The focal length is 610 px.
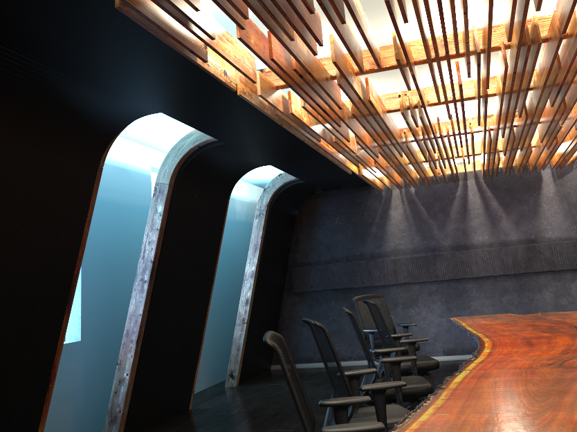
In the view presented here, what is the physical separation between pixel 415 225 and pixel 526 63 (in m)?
6.55

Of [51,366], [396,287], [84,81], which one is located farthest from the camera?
[396,287]

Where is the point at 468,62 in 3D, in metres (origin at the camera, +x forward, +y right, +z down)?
(4.31, 1.31, -1.11)

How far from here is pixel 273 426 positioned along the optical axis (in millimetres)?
6951

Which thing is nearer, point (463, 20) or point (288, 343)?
point (463, 20)

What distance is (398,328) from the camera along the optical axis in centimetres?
1083

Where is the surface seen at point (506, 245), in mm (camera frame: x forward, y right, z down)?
(10393, 3664, 488)

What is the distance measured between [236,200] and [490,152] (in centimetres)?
546

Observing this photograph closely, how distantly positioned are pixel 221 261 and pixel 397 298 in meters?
3.14

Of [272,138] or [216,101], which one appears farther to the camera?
[272,138]

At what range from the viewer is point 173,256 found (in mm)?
7159

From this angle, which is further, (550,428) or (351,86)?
(351,86)

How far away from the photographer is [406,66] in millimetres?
4724

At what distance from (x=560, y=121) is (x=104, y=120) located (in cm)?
485

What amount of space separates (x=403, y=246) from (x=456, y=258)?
92 cm

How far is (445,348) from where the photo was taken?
10582mm

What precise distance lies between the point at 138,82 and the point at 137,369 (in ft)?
11.6

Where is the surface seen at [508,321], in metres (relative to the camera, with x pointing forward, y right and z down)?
(7.39, 2.59, 1.22)

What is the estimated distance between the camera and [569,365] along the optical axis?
4.00m

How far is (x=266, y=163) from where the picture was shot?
807 centimetres

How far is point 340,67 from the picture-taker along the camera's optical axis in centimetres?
421

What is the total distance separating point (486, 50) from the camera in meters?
4.20

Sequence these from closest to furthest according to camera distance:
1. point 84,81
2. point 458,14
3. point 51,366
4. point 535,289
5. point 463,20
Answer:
1. point 463,20
2. point 84,81
3. point 458,14
4. point 51,366
5. point 535,289
